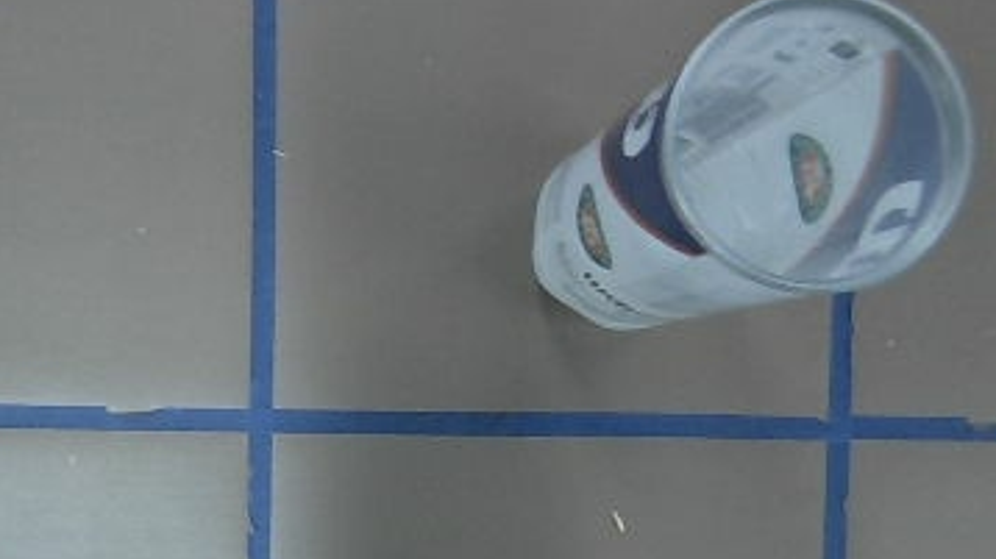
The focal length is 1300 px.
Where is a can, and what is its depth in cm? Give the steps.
Location: (799, 165)
Opposite edges: (723, 22), (772, 302)
Apparent size = sqrt((772 - 723)^2 + (302 - 22)^2) = 284 px
Actual size ≈ 7.7 cm
Distance from the camera = focal length * actual size / apparent size = 1300 * 7.7 / 284 = 35.2 cm
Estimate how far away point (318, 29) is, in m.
0.523
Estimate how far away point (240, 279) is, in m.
0.528
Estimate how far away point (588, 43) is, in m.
0.525
